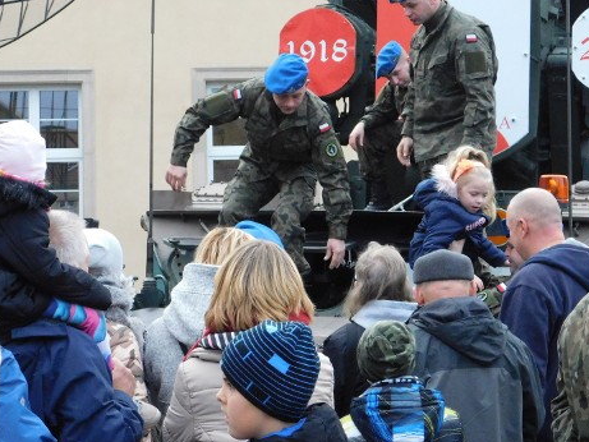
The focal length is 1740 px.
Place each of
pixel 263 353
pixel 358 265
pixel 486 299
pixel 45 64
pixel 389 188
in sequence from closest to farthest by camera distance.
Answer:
1. pixel 263 353
2. pixel 358 265
3. pixel 486 299
4. pixel 389 188
5. pixel 45 64

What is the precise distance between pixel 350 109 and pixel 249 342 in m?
6.92

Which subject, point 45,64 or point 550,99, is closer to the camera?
point 550,99

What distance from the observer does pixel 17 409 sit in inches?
165

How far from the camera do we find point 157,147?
2059 centimetres

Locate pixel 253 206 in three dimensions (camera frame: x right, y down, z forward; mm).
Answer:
(-197, -71, 8422)

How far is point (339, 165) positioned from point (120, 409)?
11.7ft

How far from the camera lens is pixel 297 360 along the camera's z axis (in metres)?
3.78

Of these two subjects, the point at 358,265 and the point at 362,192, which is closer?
the point at 358,265

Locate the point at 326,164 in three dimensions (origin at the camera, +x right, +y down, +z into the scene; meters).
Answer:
(0.15, -0.27, 8.15)

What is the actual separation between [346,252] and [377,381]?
3.84 metres

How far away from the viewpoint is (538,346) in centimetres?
591

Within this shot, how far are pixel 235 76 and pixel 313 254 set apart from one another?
12.3 metres

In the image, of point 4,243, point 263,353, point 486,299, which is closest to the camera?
point 263,353

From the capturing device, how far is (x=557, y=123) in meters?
9.94

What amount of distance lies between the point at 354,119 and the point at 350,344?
204 inches

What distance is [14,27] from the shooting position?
12190mm

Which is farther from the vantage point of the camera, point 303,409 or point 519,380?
point 519,380

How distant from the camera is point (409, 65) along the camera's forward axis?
881 cm

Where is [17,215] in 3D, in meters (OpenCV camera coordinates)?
(-0.76, -0.02, 4.79)

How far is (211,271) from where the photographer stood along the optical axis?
5276 mm

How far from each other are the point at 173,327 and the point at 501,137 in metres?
4.42

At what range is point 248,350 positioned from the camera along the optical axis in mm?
3776
